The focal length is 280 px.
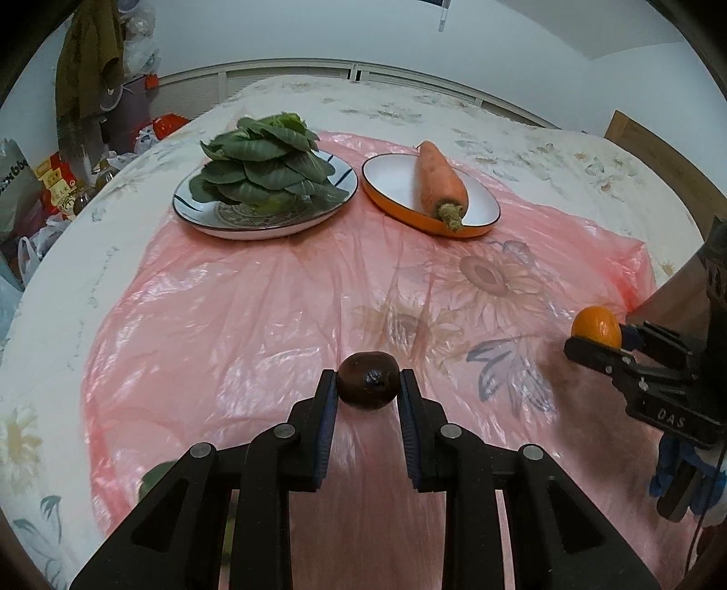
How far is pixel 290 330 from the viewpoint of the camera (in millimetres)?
164

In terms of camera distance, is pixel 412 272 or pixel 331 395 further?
pixel 412 272

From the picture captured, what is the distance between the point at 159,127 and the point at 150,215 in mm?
1475

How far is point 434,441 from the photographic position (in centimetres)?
7.6

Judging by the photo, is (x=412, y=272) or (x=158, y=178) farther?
(x=158, y=178)

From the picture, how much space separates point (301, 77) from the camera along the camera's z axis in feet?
2.57

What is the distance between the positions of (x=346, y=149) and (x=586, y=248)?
1.259 feet

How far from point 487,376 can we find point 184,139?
1.895ft

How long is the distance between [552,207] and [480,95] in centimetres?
156.8

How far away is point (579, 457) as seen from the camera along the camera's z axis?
0.451 feet

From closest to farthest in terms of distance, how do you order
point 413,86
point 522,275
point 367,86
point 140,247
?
point 140,247, point 522,275, point 367,86, point 413,86

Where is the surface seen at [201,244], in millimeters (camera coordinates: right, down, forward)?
(-136, -52, 200)

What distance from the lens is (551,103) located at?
123.8 cm

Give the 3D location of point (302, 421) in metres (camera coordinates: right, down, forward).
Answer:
(-0.021, 0.038, 0.085)

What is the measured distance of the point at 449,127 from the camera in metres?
0.59

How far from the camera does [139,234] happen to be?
20.0 centimetres

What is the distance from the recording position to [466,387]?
16.6 cm

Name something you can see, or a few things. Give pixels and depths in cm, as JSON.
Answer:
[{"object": "orange dish", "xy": [395, 182], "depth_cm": 30.7}, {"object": "pink plastic sheet", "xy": [227, 318], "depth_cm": 16.1}, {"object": "blue-patterned plate", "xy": [200, 213], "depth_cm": 21.6}, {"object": "dark brown fruit", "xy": [368, 381], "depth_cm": 10.6}, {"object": "carrot", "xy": [441, 177], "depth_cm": 25.2}]
